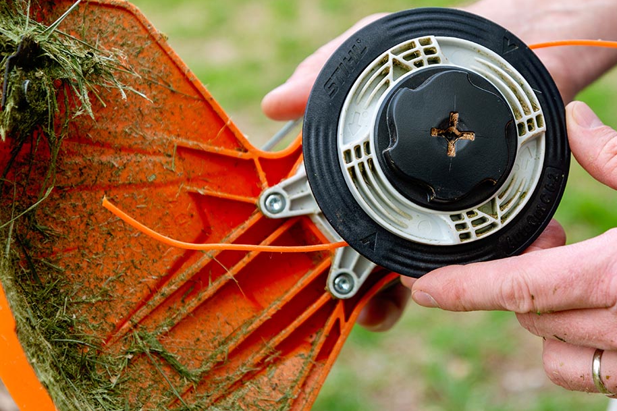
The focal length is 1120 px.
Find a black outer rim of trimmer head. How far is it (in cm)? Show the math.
Location: (332, 167)
Endpoints: (323, 69), (546, 225)
Span in the image = √((546 - 323)² + (225 - 69)²) = 272 px
Real span ≈ 12.6 cm
Distance from the camera = focal length · real span / span in the image = 1120 · 12.6 / 272 = 51.9 cm
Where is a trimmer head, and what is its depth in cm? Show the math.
Location: (437, 142)
Endpoints: (320, 74), (553, 210)
Span in the image = √((553 - 320)² + (210 - 74)²) = 270 px
Real span ≈ 12.3 cm
Distance from the camera = focal length · real span / span in the image = 1120 · 12.3 / 270 = 51.0 cm
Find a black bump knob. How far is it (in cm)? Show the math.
Location: (446, 139)
Endpoints: (412, 74), (480, 202)
Span in the image = √((480 - 412)² + (202 - 74)²) = 145 px
Real span ≈ 6.4 cm
Distance from the camera = focal length · real span / span in the image = 1120 · 6.4 / 145 = 49.4 cm
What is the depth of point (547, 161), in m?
0.526
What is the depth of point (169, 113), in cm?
53.2
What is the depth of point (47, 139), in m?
0.492
